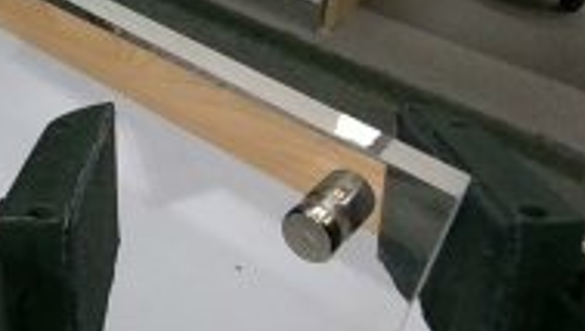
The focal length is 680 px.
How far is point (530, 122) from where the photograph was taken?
1.484 metres

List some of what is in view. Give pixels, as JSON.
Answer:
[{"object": "metal stud", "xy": [323, 208]}]

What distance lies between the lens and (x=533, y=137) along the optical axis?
1.455 meters

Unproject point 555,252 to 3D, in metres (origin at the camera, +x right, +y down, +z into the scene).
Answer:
(0.027, 0.009, 0.076)

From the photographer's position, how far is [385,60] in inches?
61.93

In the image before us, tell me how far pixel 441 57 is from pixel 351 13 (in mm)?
246

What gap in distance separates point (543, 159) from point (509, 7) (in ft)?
1.784

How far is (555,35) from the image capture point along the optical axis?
1.721 meters

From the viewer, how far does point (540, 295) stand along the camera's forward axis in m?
0.078

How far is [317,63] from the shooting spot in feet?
5.066

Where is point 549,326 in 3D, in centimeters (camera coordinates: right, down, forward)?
(2.7, 1.7, 7.8)

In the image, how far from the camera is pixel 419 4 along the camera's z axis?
1.754 metres

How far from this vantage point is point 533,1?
1.818 meters
